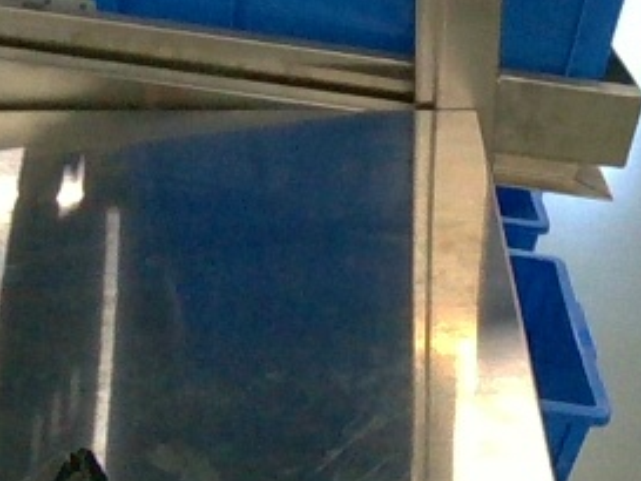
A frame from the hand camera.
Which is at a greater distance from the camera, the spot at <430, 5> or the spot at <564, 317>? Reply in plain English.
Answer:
When the spot at <430, 5> and the spot at <564, 317> are compared by camera distance, the farther is the spot at <564, 317>.
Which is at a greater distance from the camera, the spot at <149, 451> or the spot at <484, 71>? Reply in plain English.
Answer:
When the spot at <149, 451> and the spot at <484, 71> are compared by camera distance, the farther is the spot at <484, 71>.
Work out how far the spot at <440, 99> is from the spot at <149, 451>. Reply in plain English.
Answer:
The estimated distance from the spot at <149, 451> to the spot at <440, 99> is 0.427 metres.
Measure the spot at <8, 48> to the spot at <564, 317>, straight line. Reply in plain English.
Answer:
As the crow flies, the spot at <8, 48> to the spot at <564, 317> is 0.751 metres.
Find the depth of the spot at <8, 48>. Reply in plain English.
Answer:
The range from the camera to the spot at <8, 48> is 0.798 metres.
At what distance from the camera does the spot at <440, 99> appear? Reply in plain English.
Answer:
From where the picture was taken, the spot at <440, 99> is about 0.748 metres away.
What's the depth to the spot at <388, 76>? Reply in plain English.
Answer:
From the lens, the spot at <388, 76> is about 0.787 metres away.
